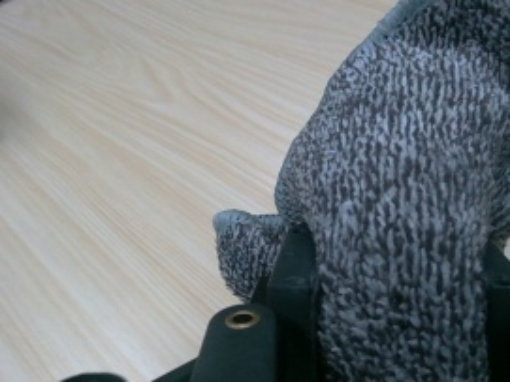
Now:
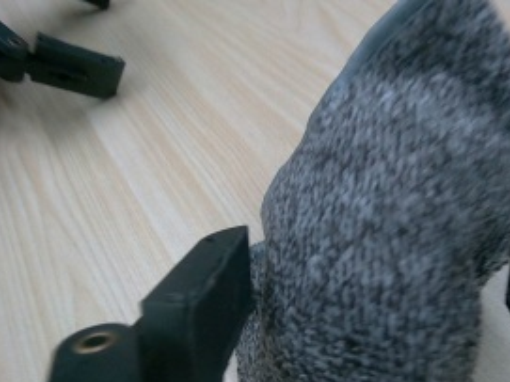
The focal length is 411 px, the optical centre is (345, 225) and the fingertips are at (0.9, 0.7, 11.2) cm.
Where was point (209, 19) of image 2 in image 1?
[57, 80]
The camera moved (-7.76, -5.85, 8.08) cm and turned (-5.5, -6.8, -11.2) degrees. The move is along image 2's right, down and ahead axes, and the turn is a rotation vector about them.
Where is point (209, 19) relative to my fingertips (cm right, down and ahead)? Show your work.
Match in image 1: (57, 80)
Lens distortion: small
Without the rotation = (57, 80) rotated by (5.5, 6.8, 11.2) degrees = (149, -2)
Disparity in x = 149 - 209 = -60 px
Pixels from centre = 149 - 345 = -196 px
Depth = (focal length * move right - pixels from centre * move ahead) / disparity = (411 * (-7.76) - (-196) * 8.08) / (-60) = (-3189.36 - (-1583.68)) / (-60) = -1605.68 / (-60) = 26.8 cm
Right of the camera: about -8.9 cm
Down from the camera: about -13.6 cm
From the fingertips = (right, down, depth) - fingertips = (-8.9, -13.6, 26.8) - (0.9, 0.7, 11.2) = (-9.8, -14.3, 15.6) cm
Would the fingertips close on that exact spot? no
